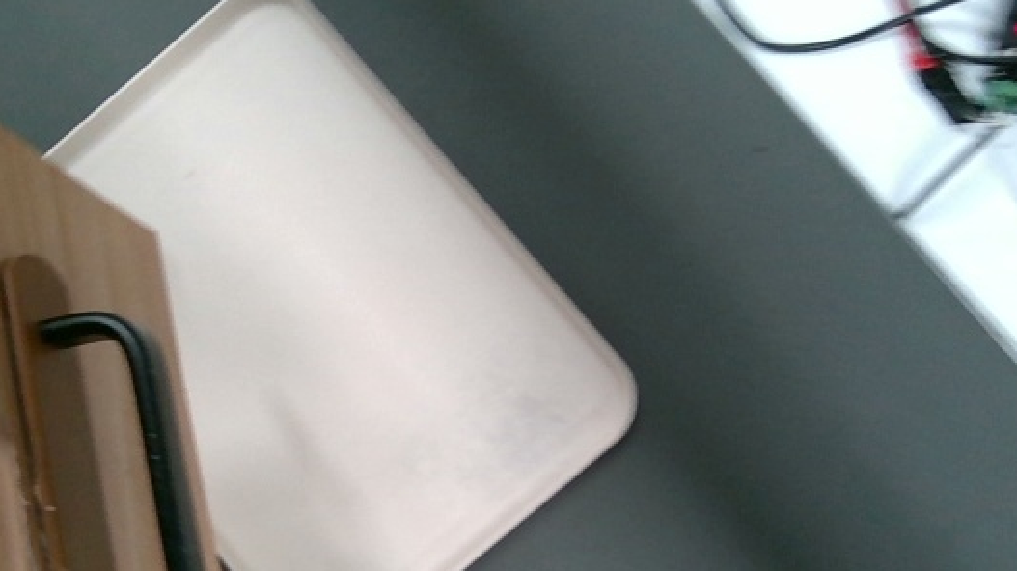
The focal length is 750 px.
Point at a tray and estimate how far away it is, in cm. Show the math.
Pixel: (396, 382)
Endpoints: (113, 98), (491, 544)
Apparent span = √((491 - 113)² + (544 - 98)²) = 585 px
Real span ≈ 39.3 cm
Depth = focal length · real span / apparent span = 750 · 39.3 / 585 = 50.4 cm
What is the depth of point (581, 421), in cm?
47.2
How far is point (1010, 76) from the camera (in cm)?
46.3
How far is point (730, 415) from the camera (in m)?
0.466
